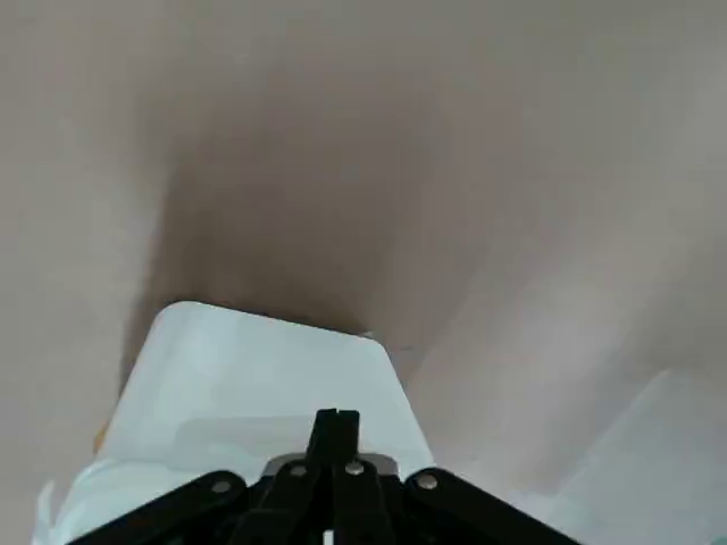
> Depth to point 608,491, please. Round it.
17 in.
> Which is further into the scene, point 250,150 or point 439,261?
Point 439,261.
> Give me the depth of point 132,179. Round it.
8 in.
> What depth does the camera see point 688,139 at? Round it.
9 in.
